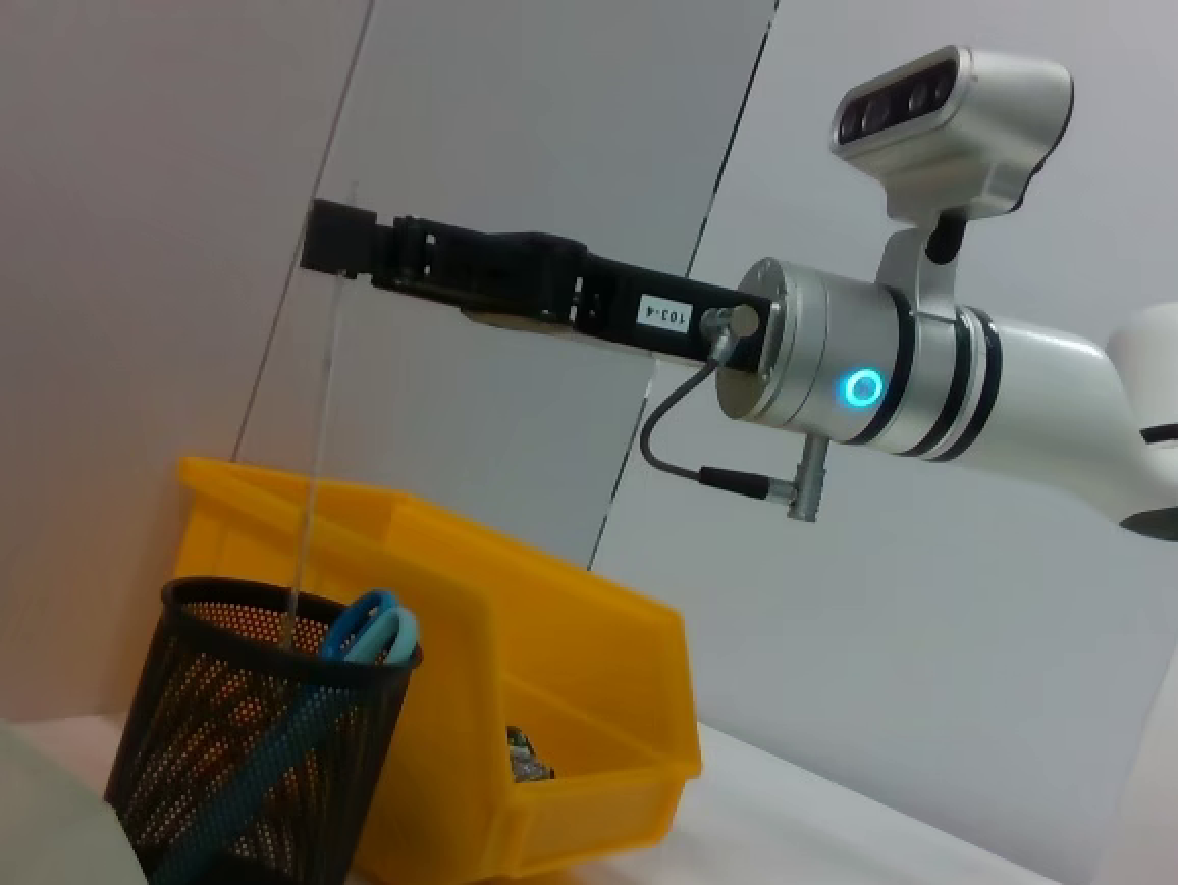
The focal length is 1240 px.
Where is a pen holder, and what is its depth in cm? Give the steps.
Position in the image: (247, 867)
Edge pixels: (119, 753), (362, 823)
Size in the image = sqrt((362 - 119)**2 + (823 - 753)**2) = 253 px
Actual size ~ 7.5 cm
Distance from the camera = focal length * actual size / size in the image = 1240 * 7.5 / 253 = 36.8 cm
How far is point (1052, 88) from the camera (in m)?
0.425
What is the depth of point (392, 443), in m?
0.668
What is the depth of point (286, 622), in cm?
43.2
